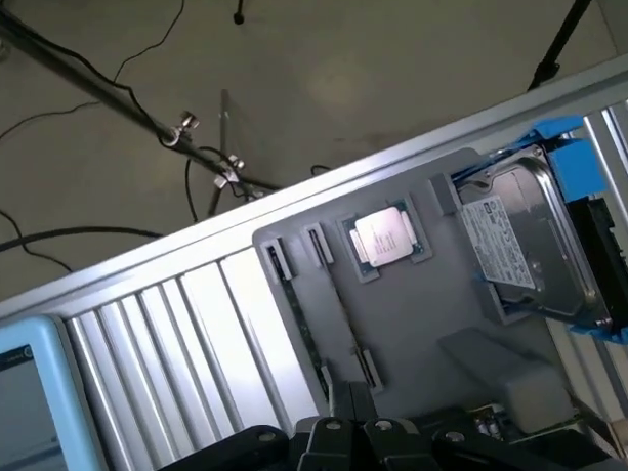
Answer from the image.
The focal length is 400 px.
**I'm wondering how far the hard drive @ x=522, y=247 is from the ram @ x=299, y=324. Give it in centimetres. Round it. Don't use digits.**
Eighteen centimetres

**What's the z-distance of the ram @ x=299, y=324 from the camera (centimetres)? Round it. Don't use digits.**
Thirty-three centimetres

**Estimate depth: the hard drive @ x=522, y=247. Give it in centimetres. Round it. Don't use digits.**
Twenty-four centimetres

